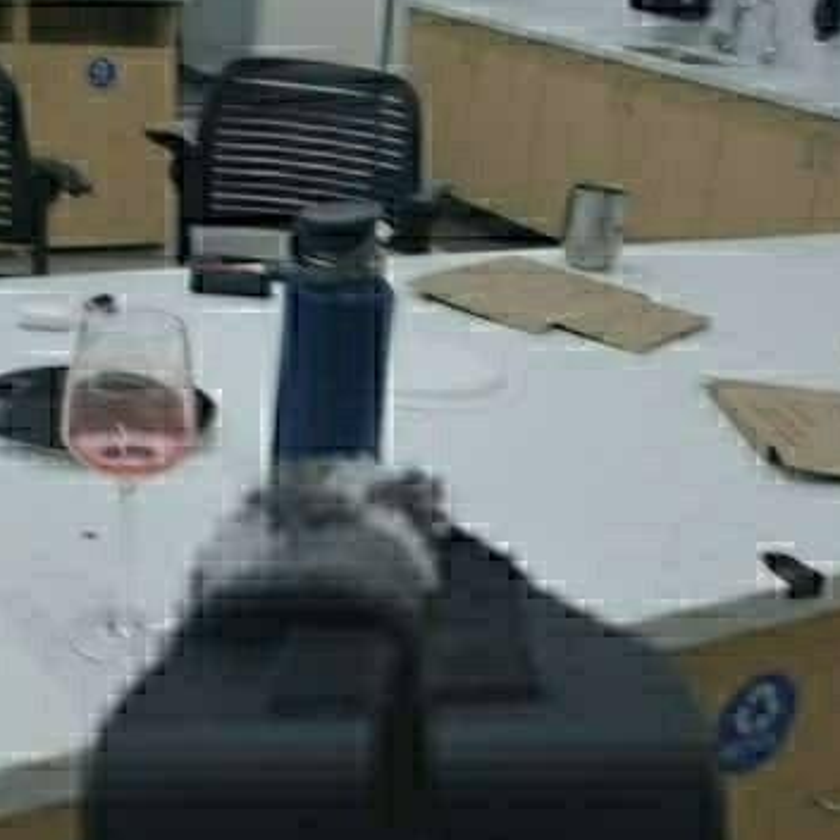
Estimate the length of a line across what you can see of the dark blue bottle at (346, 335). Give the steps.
Physical size ≈ 7.6 cm
Endpoints: (285, 330), (387, 339)
Apparent size = sqrt((387 - 285)^2 + (339 - 330)^2) = 102 px
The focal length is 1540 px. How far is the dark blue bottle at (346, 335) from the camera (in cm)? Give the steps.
Distance from the camera = focal length * physical size / apparent size = 1540 * 7.6 / 102 = 114.7 cm
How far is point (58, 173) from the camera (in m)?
2.49
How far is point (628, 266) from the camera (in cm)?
206.1
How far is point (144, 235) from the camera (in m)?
4.62
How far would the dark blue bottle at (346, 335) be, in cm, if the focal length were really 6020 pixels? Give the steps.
Distance from the camera = focal length * physical size / apparent size = 6020 * 7.6 / 102 = 448.5 cm
